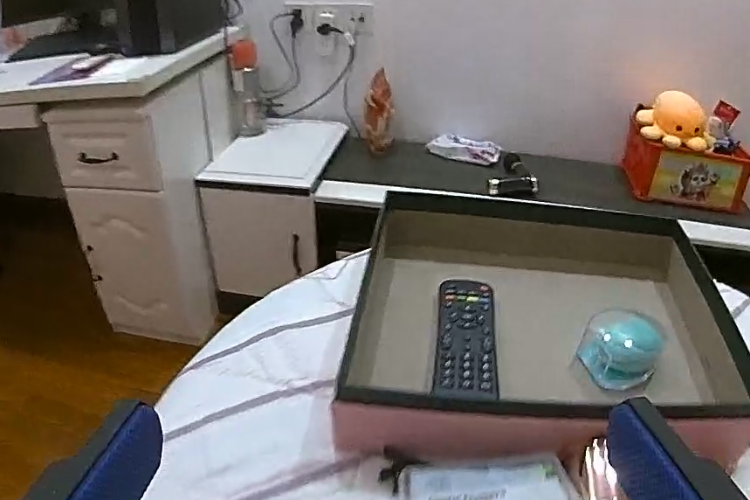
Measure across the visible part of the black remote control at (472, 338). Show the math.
Physical size ≈ 4.2 cm
Opposite edges: (437, 337), (494, 339)
Apparent size = √((494 - 437)² + (339 - 337)²) = 57 px
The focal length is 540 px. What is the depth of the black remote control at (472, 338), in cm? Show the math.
Distance from the camera = focal length × physical size / apparent size = 540 × 4.2 / 57 = 39.8 cm
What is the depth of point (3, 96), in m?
1.036
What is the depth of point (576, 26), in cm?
128.1
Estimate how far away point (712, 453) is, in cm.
29.0
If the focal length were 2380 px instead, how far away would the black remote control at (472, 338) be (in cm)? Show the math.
Distance from the camera = focal length × physical size / apparent size = 2380 × 4.2 / 57 = 175.4 cm
